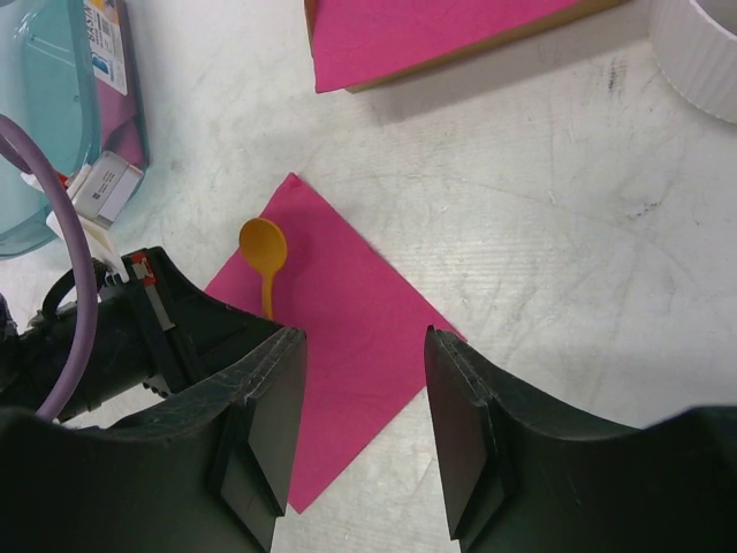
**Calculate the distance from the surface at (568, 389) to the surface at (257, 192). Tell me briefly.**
The distance separating the surface at (568, 389) and the surface at (257, 192) is roughly 294 millimeters.

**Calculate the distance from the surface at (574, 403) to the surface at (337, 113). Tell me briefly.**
The distance separating the surface at (574, 403) and the surface at (337, 113) is roughly 281 millimeters.

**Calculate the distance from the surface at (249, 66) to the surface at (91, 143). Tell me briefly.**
The distance separating the surface at (249, 66) and the surface at (91, 143) is roughly 154 millimeters.

